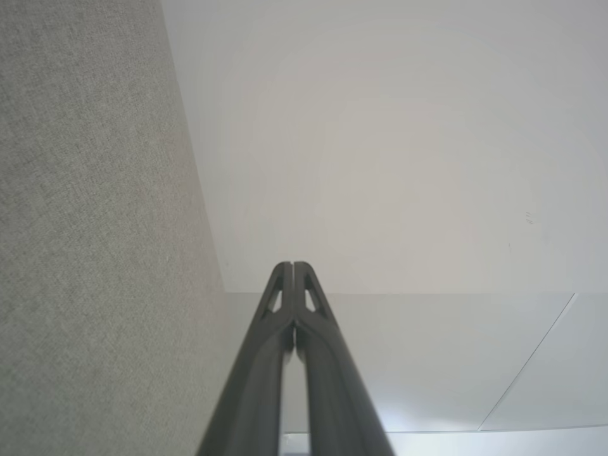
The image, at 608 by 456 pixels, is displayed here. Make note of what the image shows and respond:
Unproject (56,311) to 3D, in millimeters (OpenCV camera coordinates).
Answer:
(-130, 44, 158)

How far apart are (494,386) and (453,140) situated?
861 millimetres

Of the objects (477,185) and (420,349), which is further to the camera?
(420,349)

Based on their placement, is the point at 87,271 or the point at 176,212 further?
the point at 176,212

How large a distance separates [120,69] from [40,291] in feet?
0.525

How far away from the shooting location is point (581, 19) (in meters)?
0.398

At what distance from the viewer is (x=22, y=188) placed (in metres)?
0.137

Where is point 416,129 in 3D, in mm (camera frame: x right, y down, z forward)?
(197, -173, 539)

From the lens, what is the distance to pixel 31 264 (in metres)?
0.142

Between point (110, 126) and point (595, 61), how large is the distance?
62.2 centimetres

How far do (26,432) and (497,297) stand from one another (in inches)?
34.63

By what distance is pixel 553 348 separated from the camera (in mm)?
869

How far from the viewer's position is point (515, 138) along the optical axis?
1.718 ft

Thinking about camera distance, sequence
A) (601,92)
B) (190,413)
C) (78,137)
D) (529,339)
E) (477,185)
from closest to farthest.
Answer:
(78,137) → (190,413) → (601,92) → (477,185) → (529,339)

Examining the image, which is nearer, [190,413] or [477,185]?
[190,413]

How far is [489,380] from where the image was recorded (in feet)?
3.167

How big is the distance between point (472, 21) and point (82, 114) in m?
0.491

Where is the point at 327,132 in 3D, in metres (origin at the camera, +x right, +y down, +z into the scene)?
(0.044, -0.177, 0.562)

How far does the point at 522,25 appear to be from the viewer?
0.413 metres

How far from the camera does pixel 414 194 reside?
0.617 metres

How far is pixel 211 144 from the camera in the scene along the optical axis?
1.905 ft

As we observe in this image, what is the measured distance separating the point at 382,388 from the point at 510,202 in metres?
0.702

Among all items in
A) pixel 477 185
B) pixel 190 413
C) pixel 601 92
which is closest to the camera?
pixel 190 413
